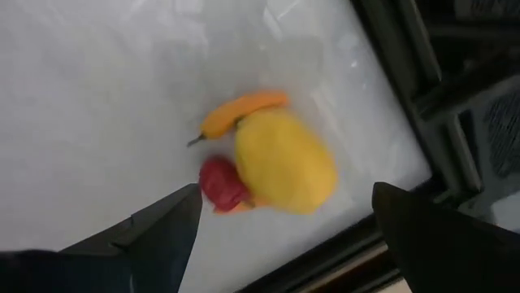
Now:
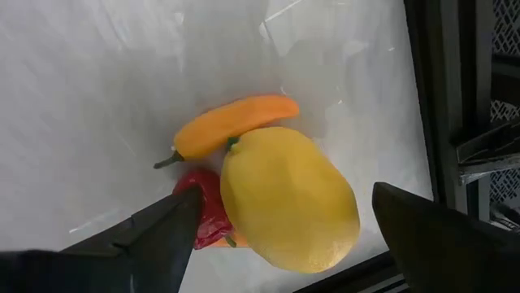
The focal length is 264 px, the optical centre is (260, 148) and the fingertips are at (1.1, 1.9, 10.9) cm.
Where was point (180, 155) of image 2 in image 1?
[205, 136]
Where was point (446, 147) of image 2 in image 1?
[411, 106]
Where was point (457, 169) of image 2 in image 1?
[423, 119]
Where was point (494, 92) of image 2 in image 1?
[441, 56]
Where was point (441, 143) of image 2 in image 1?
[408, 104]
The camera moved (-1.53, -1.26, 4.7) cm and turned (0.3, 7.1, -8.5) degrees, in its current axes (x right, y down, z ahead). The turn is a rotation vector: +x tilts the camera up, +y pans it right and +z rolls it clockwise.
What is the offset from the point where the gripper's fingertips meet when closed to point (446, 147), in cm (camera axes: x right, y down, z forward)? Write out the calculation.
In image 1: (411, 106)
Lens distortion: small
Corrected for the turn = (411, 106) rotated by (-0.3, -7.1, 8.5) degrees = (374, 129)
Shift in x = 374 - 446 = -72 px
Pixels from centre = 374 - 260 = 114 px
Depth = (focal length * move right - pixels from centre * move ahead) / shift = (264 * (-1.53) - 114 * 4.7) / (-72) = (-403.92 - 535.8) / (-72) = -939.72 / (-72) = 13.1 cm
Right of the camera = (x - centre x) * depth / focal length = (446 - 260) * 13.1 / 264 = 9.2 cm
Down from the camera = (y - centre y) * depth / focal length = (147 - 148) * 13.1 / 264 = 0.0 cm
Offset = (right, down, depth) - fingertips = (9.2, 0.0, 13.1) - (1.1, 1.9, 10.9) = (8.1, -1.9, 2.2) cm
Between the fingers? no
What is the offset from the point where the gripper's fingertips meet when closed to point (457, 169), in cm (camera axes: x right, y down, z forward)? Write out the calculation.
In image 1: (423, 119)
Lens distortion: small
Corrected for the turn = (423, 119) rotated by (-0.3, -7.1, 8.5) degrees = (383, 143)
Shift in x = 383 - 457 = -74 px
Pixels from centre = 383 - 260 = 123 px
Depth = (focal length * move right - pixels from centre * move ahead) / shift = (264 * (-1.53) - 123 * 4.7) / (-74) = (-403.92 - 578.1) / (-74) = -982.02 / (-74) = 13.3 cm
Right of the camera: about 10.1 cm
Down from the camera: about 1.1 cm
Offset = (right, down, depth) - fingertips = (10.1, 1.1, 13.3) - (1.1, 1.9, 10.9) = (9.0, -0.8, 2.4) cm
Between the fingers? no
